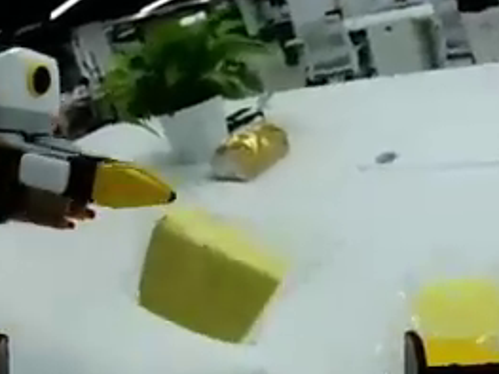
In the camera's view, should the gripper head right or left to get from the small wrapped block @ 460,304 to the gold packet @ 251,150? Left.
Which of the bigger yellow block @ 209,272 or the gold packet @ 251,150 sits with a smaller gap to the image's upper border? The gold packet.
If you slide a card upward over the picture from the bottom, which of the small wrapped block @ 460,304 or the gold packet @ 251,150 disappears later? The gold packet.
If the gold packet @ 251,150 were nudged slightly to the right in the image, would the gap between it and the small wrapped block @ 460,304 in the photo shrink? Yes.
